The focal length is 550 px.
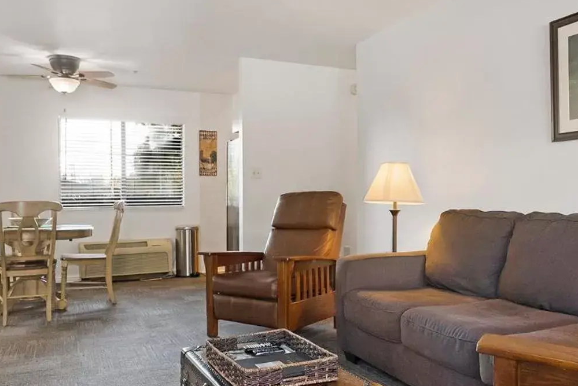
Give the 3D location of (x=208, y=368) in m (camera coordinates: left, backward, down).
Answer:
(0.28, -1.99, 0.63)

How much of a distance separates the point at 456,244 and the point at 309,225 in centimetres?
128

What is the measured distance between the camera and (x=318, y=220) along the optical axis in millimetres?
3978

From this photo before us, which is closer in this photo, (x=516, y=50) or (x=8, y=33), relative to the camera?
(x=516, y=50)

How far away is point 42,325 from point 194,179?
3.32 m

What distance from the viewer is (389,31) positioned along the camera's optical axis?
14.9 feet

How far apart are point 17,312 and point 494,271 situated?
3.88 meters

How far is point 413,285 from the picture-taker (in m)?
3.11

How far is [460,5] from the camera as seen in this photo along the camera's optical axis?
3.74m

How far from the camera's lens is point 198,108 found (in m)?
7.30

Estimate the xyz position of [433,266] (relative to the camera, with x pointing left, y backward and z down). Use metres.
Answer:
(-0.83, -3.08, 0.42)

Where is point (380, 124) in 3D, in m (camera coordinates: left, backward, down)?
(-0.79, -4.65, -0.58)

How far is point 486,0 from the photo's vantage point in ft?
11.5

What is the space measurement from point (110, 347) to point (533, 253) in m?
2.59

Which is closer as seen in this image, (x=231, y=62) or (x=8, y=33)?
(x=8, y=33)

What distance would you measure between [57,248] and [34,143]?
1246 mm

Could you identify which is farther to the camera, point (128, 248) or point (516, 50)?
point (128, 248)

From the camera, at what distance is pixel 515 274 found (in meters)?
2.59

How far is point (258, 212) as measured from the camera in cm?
549

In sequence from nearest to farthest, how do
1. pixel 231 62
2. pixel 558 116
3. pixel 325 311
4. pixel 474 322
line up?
pixel 474 322 < pixel 558 116 < pixel 325 311 < pixel 231 62

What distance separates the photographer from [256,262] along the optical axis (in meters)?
4.21

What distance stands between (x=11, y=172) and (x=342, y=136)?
149 inches

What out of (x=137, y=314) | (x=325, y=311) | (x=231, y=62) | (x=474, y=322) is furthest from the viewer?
(x=231, y=62)
